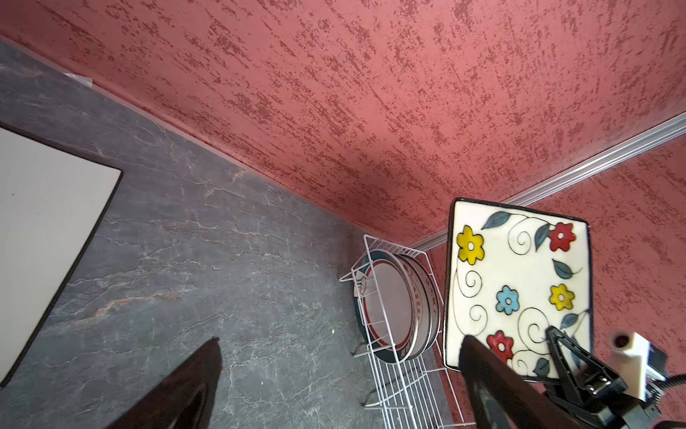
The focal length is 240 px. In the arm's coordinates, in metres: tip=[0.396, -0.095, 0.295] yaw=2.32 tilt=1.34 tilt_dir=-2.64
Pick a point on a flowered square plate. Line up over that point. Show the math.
Flowered square plate: at (518, 282)
Where the gripper would land: (124, 421)
Gap right in the picture ≈ 0.318 m
Gap up in the picture ≈ 0.139 m
Picture right, in the arm's axes = (cos(yaw), sin(yaw)) = (cos(2.32), sin(2.32)) = (-0.681, 0.732)
Picture up, in the arm's axes = (-sin(yaw), cos(yaw)) = (-0.732, -0.681)
Move = gap right × picture right + gap up × picture up = 0.318 × (-0.681, 0.732) + 0.139 × (-0.732, -0.681) = (-0.318, 0.138) m
Goal = tip + move = (0.396, -0.095) + (-0.318, 0.138) = (0.078, 0.043) m
Distance to move = √((-0.318)² + 0.138²) = 0.347 m
Lined up before moving (within 0.02 m)? 0.347 ≥ 0.02, so no
